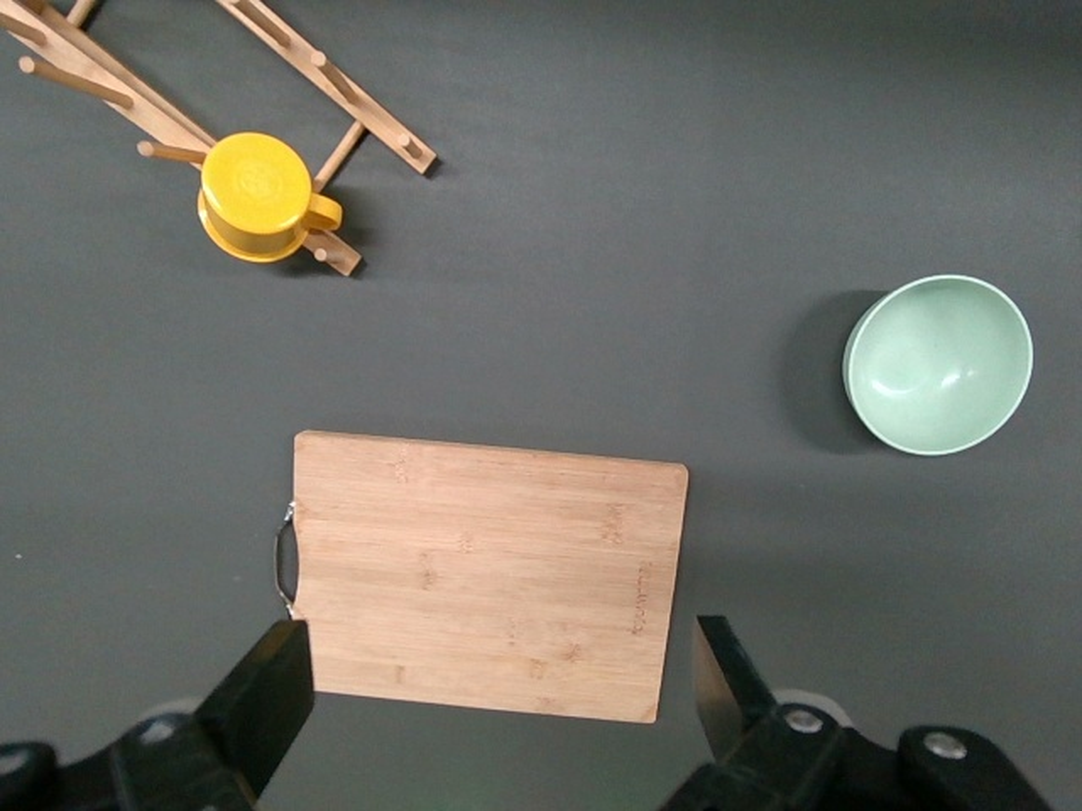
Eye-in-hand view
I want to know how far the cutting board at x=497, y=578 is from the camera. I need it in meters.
Close to 0.567 meters.
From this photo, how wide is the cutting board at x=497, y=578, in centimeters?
32.4 centimeters, roughly.
